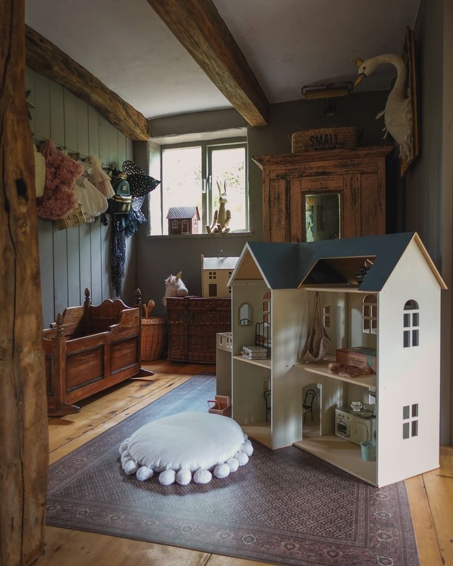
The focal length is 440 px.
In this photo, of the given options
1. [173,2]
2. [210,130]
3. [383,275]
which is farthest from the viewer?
[210,130]

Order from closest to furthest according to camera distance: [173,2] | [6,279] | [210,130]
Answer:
[6,279]
[173,2]
[210,130]

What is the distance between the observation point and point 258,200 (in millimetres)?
4965

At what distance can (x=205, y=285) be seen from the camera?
4922mm

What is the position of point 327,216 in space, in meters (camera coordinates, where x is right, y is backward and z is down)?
(0.86, -3.80, -0.57)

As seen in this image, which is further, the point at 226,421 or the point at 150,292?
the point at 150,292

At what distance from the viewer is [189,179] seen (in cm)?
545

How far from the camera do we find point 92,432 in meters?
2.90

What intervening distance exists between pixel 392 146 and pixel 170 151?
2.83 metres

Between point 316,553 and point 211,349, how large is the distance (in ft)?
10.7

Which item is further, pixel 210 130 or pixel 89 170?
pixel 210 130

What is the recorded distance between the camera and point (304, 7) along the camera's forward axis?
3.04 metres

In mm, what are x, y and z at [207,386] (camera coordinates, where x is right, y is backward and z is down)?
(-176, -4043, 939)

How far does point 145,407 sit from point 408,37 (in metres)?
3.29

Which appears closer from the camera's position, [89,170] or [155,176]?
[89,170]

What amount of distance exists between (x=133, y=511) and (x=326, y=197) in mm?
2855

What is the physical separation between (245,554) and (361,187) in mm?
2965

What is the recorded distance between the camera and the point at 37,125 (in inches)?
150

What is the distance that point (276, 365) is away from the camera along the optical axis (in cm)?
257

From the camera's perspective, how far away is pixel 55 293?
4105 mm

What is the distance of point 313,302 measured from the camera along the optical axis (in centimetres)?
271

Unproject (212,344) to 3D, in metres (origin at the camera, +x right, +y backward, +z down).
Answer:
(-0.16, -4.84, 0.67)

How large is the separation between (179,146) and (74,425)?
363 cm
